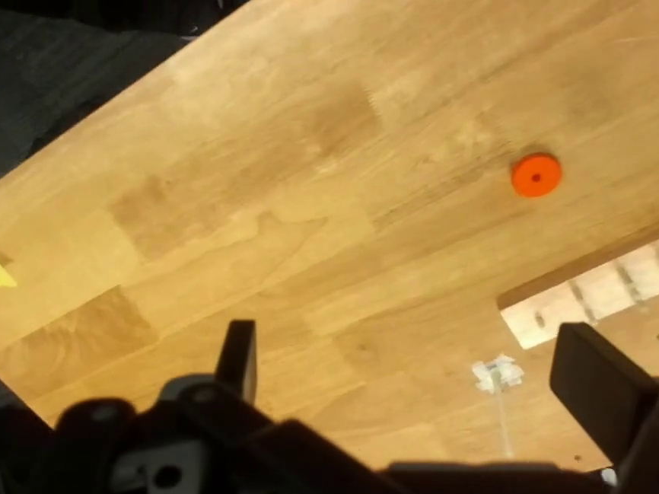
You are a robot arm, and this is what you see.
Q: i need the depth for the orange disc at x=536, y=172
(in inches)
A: Roughly 18.2 inches.
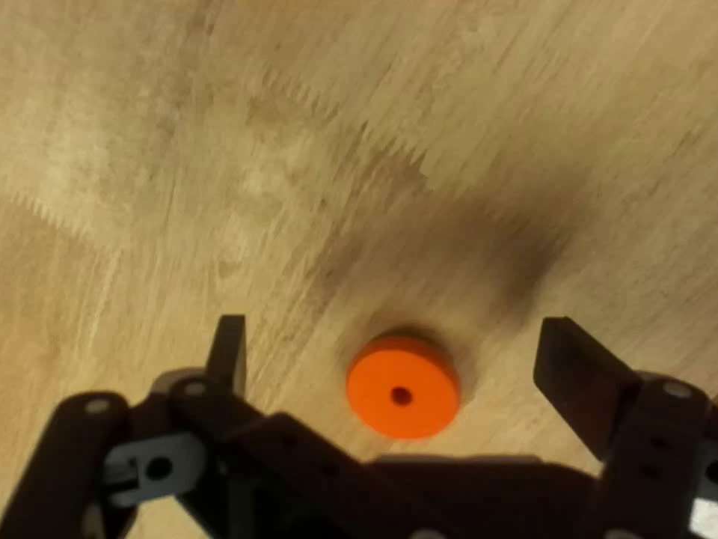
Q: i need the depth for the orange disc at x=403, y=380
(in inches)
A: Roughly 7.0 inches.
